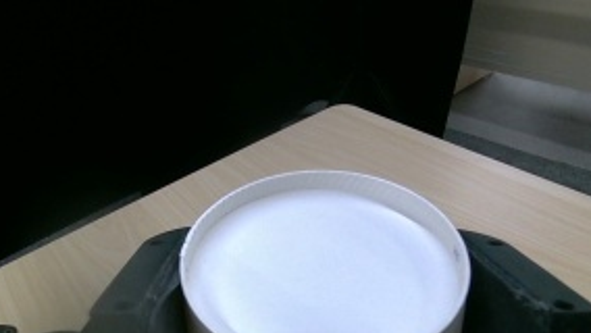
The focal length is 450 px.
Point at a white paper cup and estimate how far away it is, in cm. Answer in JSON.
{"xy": [325, 269], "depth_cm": 8.7}
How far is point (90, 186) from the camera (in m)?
0.93
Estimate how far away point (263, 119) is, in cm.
117.0
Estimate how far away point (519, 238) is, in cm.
37.7
